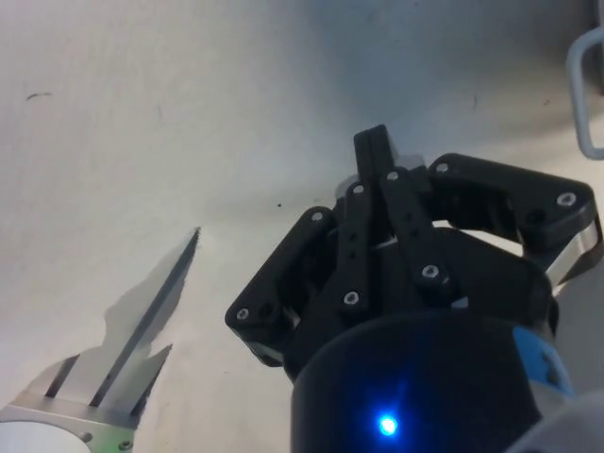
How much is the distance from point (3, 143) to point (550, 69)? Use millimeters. 446
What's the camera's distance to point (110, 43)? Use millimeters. 386
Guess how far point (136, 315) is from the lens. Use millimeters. 491
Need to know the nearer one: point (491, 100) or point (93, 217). point (93, 217)
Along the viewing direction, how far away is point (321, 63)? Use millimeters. 440
